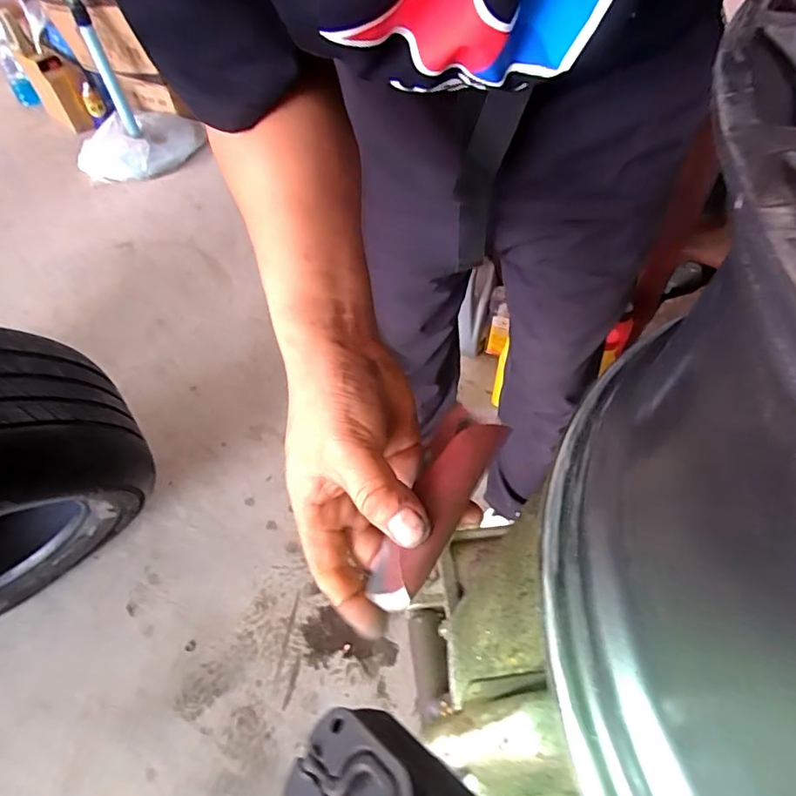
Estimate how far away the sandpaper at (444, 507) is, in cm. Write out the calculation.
Endpoints: (478, 420), (378, 607)
Real size ~ 10.9 cm
Apparent size = sqrt((478 - 378)**2 + (607 - 420)**2) = 212 px
Focal length ~ 530 px
Depth = focal length * real size / apparent size = 530 * 10.9 / 212 = 27.2 cm
